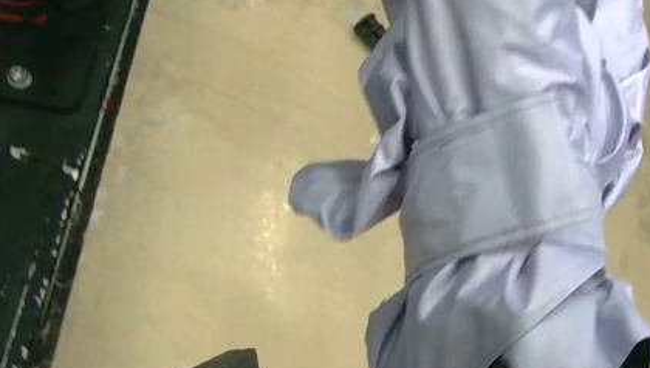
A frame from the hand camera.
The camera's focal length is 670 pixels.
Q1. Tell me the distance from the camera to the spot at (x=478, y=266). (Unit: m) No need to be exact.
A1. 0.14 m

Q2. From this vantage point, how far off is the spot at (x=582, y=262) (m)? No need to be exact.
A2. 0.13 m

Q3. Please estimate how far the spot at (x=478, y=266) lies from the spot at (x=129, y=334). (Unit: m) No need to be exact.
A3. 0.33 m

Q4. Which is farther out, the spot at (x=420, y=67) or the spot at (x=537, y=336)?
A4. the spot at (x=420, y=67)

